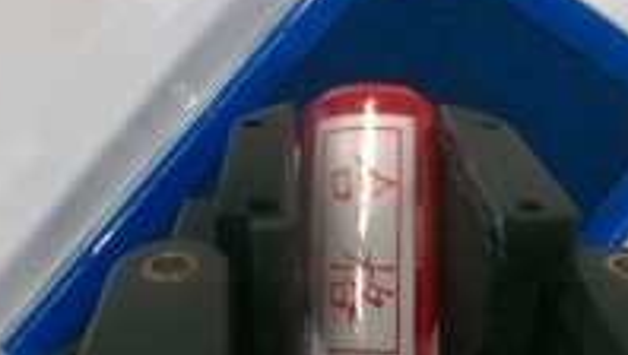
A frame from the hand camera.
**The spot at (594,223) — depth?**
Seen from the camera, the spot at (594,223) lies at a depth of 0.134 meters.

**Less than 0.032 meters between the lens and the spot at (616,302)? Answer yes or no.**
no

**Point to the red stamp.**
(369,239)

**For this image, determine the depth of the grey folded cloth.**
The camera can't see the grey folded cloth from here.

